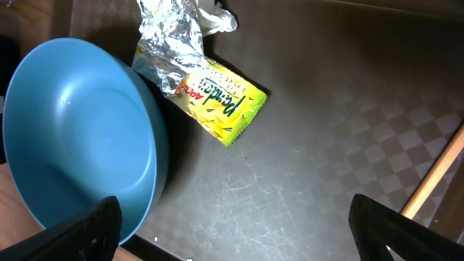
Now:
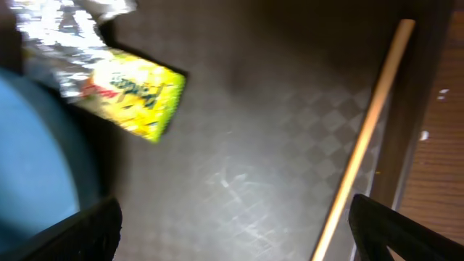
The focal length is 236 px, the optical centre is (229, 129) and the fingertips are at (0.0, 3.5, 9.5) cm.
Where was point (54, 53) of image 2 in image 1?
[160, 53]
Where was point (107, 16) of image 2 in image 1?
[212, 31]
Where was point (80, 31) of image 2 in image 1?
[186, 40]
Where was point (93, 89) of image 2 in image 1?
[184, 89]
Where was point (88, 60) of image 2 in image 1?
[185, 64]
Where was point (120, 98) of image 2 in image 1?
[205, 101]
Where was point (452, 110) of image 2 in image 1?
out of view
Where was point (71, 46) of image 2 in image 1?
[175, 50]
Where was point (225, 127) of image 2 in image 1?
[292, 143]
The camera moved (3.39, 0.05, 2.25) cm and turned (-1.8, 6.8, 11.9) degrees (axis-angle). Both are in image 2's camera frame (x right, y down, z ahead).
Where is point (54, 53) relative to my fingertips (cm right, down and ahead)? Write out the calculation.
In image 1: (160, 53)
Lens distortion: small
With the camera's turn undone = (160, 53) rotated by (1.8, -6.8, -11.9) degrees = (112, 61)
Shift in x = 112 - 54 = 58 px
Pixels from centre = 112 - 229 = -117 px
Depth = (focal length · move right - pixels from centre · move ahead) / shift = (236 · 3.39 - (-117) · 2.25) / 58 = (800.04 - (-263.25)) / 58 = 1063.29 / 58 = 18.3 cm
Right of the camera ≈ -13.8 cm
Down from the camera ≈ -6.0 cm
From the fingertips = (right, down, depth) - fingertips = (-13.8, -6.0, 18.3) - (0.0, 3.5, 9.5) = (-13.8, -9.5, 8.8) cm
Is that point where the fingertips would close? no
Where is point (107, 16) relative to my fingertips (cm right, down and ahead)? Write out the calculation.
In image 1: (212, 31)
Lens distortion: small
With the camera's turn undone = (212, 31) rotated by (1.8, -6.8, -11.9) degrees = (162, 29)
Shift in x = 162 - 107 = 55 px
Pixels from centre = 162 - 229 = -67 px
Depth = (focal length · move right - pixels from centre · move ahead) / shift = (236 · 3.39 - (-67) · 2.25) / 55 = (800.04 - (-150.75)) / 55 = 950.79 / 55 = 17.3 cm
Right of the camera ≈ -9.1 cm
Down from the camera ≈ -8.4 cm
From the fingertips = (right, down, depth) - fingertips = (-9.1, -8.4, 17.3) - (0.0, 3.5, 9.5) = (-9.1, -11.9, 7.8) cm
Is that point where the fingertips would close? no
